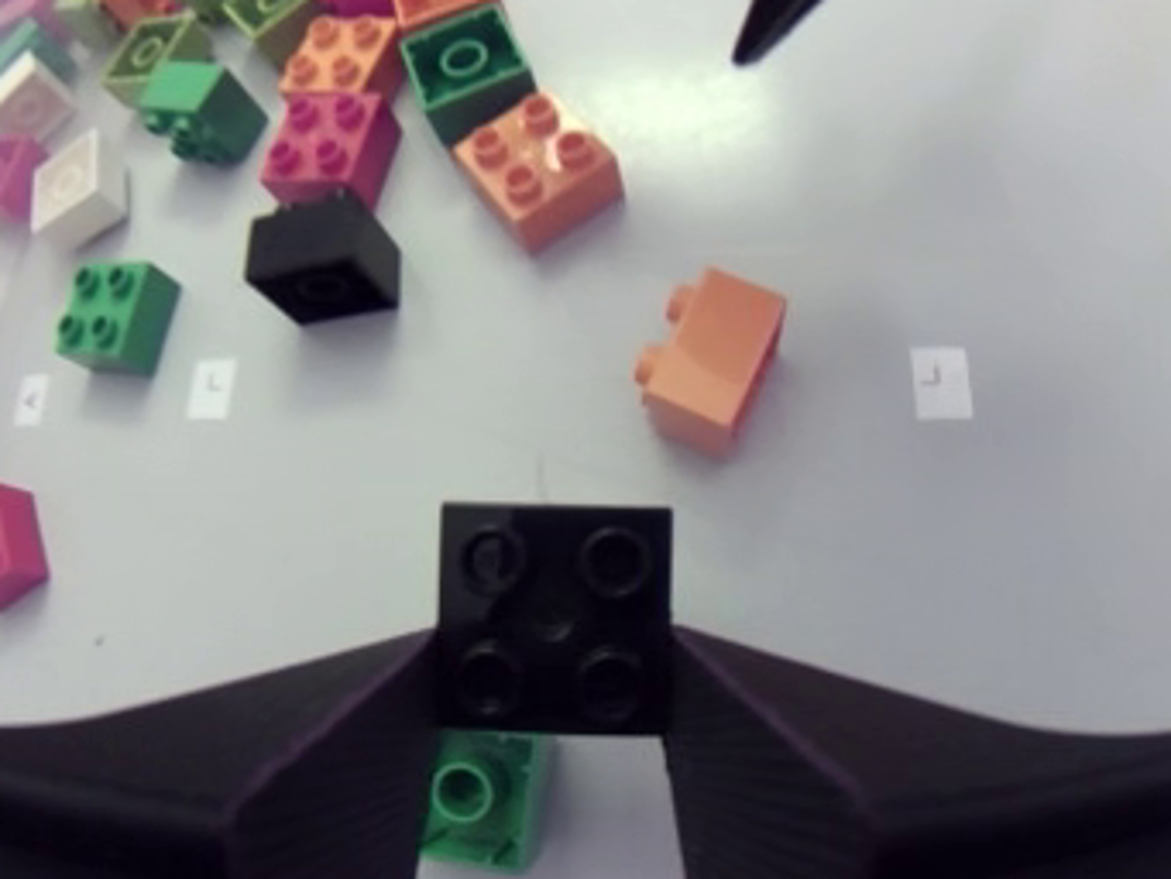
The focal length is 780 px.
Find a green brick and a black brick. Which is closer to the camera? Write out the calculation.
Green brick: pixel (482, 805), depth ≈ 15.2 cm
Black brick: pixel (554, 581), depth ≈ 10.8 cm
Compare the depths: 10.8 < 15.2
Closer to the camera: black brick
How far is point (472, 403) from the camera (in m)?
0.196
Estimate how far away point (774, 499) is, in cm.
17.5
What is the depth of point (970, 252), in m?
0.181
